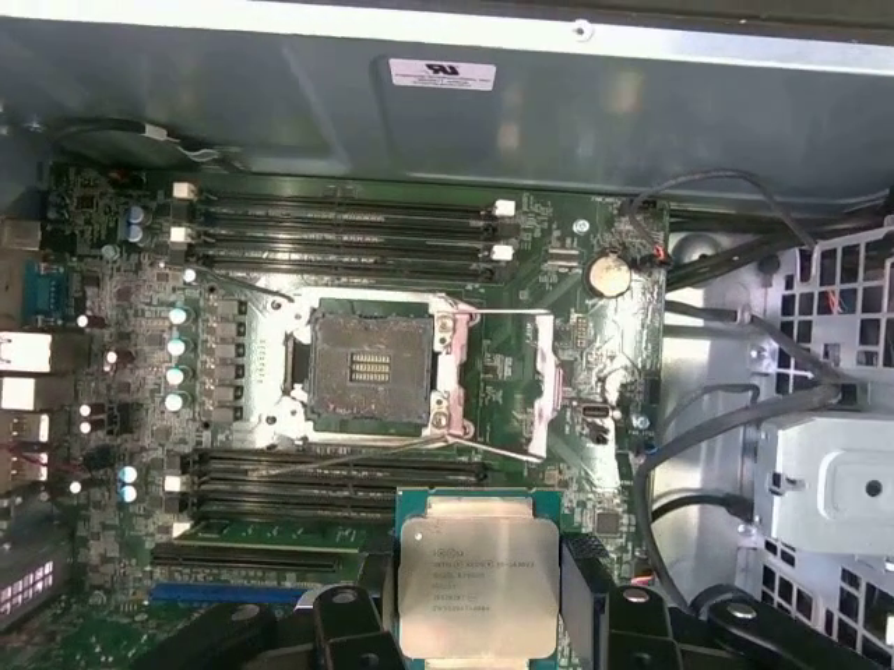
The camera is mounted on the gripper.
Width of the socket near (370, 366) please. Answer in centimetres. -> For the socket near (370, 366), the width is 8.7 centimetres.
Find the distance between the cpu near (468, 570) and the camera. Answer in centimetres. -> Looking through the camera, the cpu near (468, 570) is about 14.3 centimetres away.
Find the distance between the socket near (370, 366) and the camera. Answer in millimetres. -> The range from the camera to the socket near (370, 366) is 269 millimetres.
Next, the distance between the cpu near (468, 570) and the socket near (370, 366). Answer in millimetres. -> In the real scene, the cpu near (468, 570) and the socket near (370, 366) are separated by 141 millimetres, point to point.
